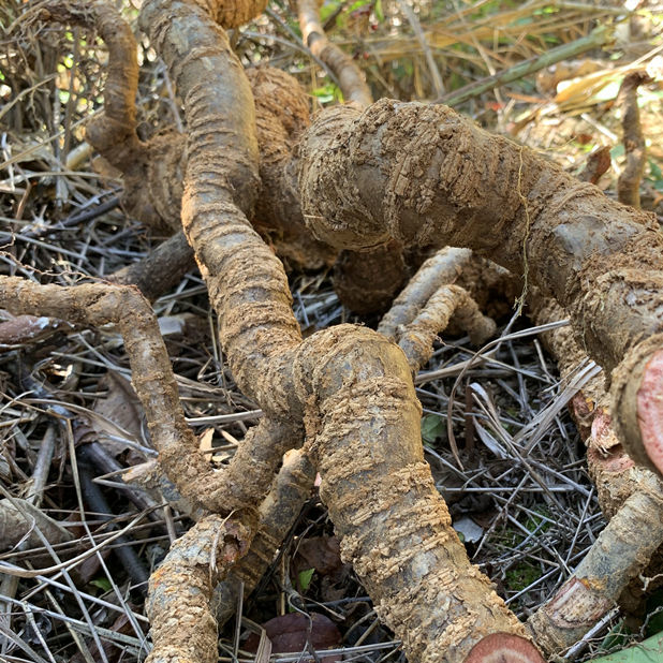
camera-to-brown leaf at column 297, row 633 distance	50.9 cm.
